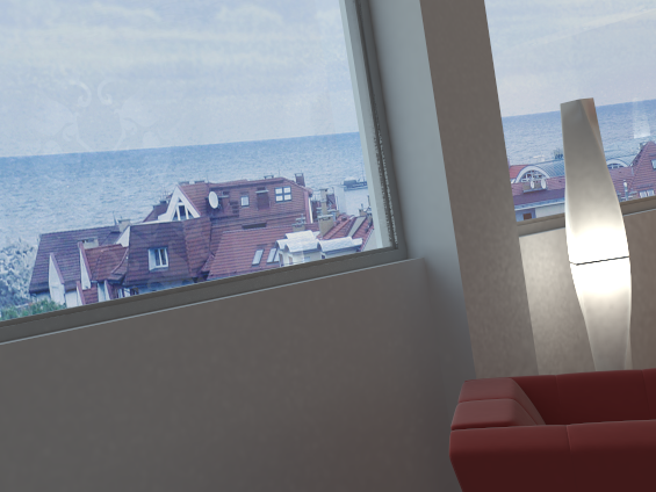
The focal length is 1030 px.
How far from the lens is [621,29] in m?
5.89

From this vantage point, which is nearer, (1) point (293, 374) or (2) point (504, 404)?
(2) point (504, 404)

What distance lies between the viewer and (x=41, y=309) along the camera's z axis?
141 inches

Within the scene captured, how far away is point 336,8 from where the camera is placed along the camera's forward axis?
4588 millimetres

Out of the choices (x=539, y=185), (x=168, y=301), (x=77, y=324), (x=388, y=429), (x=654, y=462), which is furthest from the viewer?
(x=539, y=185)

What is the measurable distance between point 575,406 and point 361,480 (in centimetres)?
95

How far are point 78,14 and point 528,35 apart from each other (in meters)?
2.51

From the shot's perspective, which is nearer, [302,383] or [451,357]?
[302,383]

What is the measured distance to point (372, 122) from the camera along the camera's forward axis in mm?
4663

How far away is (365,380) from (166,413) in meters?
0.97

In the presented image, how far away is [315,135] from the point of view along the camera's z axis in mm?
4455

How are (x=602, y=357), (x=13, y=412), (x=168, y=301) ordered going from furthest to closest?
(x=602, y=357), (x=168, y=301), (x=13, y=412)

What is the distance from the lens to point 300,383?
13.6 feet

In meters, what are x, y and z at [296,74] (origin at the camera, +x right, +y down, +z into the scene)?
(-0.14, -0.72, 4.42)

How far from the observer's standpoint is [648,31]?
6046 mm

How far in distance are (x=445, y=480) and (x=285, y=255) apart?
126cm

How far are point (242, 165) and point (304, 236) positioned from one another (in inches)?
16.5

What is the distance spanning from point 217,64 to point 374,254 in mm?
1085

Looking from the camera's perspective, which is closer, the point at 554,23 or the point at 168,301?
the point at 168,301

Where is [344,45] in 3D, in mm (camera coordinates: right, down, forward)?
(66, -874, 4601)

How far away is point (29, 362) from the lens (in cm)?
341

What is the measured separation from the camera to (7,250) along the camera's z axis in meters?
3.53

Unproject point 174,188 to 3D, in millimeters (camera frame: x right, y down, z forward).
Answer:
(-596, -224, 3989)
